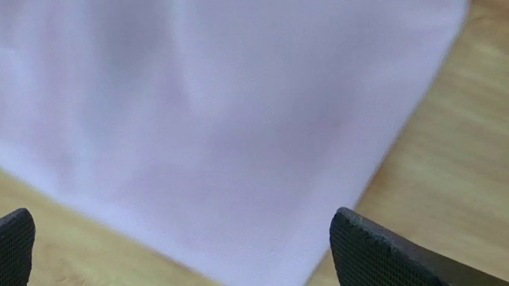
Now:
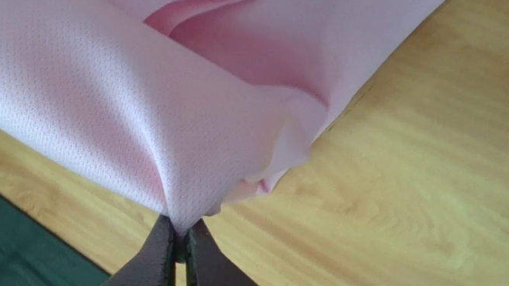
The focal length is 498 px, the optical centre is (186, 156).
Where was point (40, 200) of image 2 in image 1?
out of view
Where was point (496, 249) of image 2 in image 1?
out of view
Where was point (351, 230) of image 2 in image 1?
out of view
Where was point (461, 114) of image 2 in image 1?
hidden
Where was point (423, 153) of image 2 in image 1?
out of view
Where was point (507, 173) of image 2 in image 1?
out of view
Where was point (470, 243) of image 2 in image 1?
out of view
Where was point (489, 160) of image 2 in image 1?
out of view
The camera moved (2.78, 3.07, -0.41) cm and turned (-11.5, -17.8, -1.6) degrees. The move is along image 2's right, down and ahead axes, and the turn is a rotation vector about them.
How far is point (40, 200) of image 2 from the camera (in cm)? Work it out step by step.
Same point in image 1: out of view, so can't triangulate
Estimated depth ~ 42.1 cm
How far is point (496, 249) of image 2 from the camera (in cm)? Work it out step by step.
Same point in image 1: out of view, so can't triangulate
Estimated depth ~ 22.8 cm
